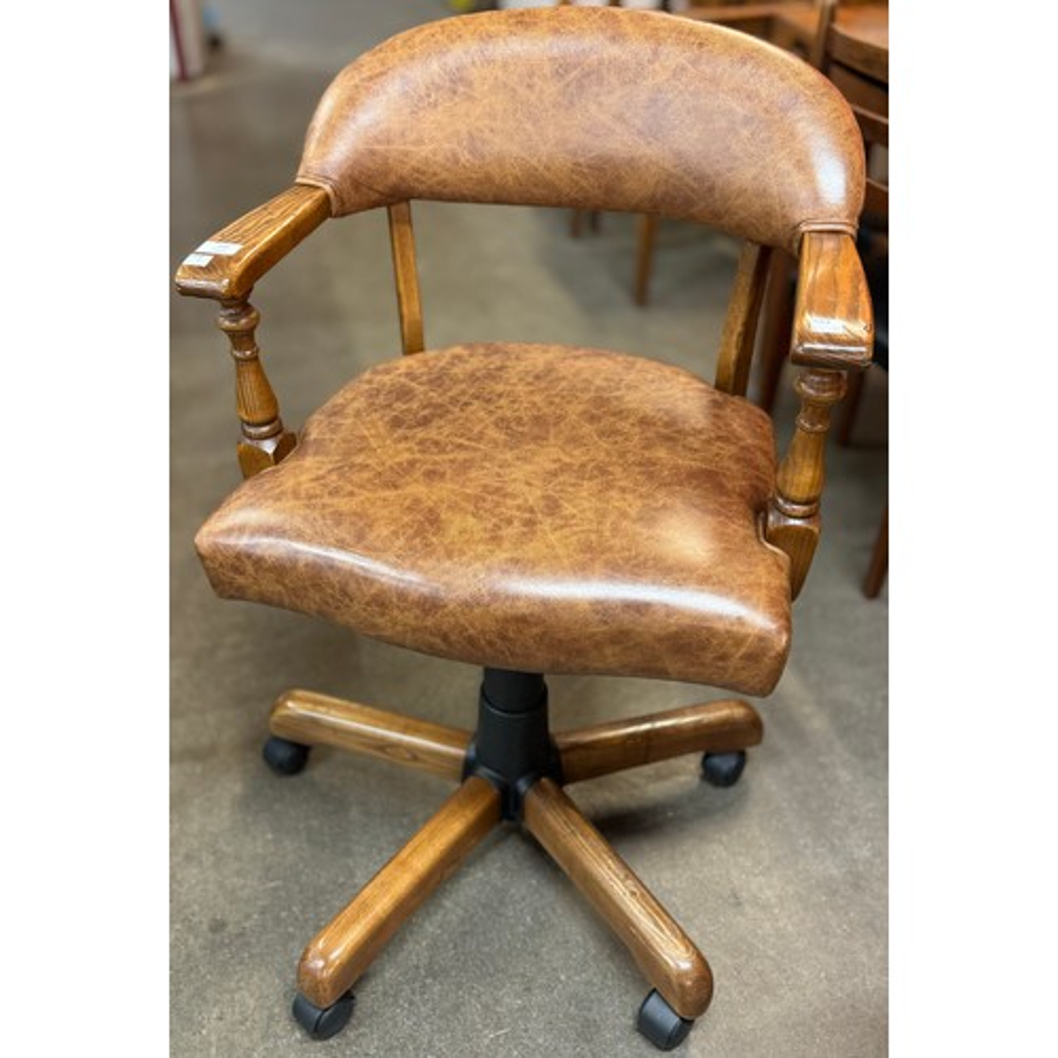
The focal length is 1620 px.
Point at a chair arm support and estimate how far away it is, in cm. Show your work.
Pixel: (819, 386)
Opposite edges: (794, 597), (841, 238)
Size in pixels = √((841 − 794)² + (597 − 238)²) = 362 px
True size ≈ 30.1 cm
Distance from the camera = focal length × true size / size in pixels = 1620 × 30.1 / 362 = 134.7 cm
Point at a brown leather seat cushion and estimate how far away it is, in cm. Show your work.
Pixel: (527, 517)
Opposite edges: (231, 496), (786, 559)
Size in pixels = √((786 − 231)² + (559 − 496)²) = 559 px
True size ≈ 49.1 cm
Distance from the camera = focal length × true size / size in pixels = 1620 × 49.1 / 559 = 142.3 cm
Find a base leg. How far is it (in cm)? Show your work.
Pixel: (621, 900)
Opposite edges: (532, 788), (705, 1008)
Size in pixels = √((705 − 532)² + (1008 − 788)²) = 280 px
True size ≈ 27.5 cm
Distance from the camera = focal length × true size / size in pixels = 1620 × 27.5 / 280 = 159.1 cm
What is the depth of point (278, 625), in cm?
210.0
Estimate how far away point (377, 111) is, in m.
1.602
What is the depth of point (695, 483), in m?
1.467
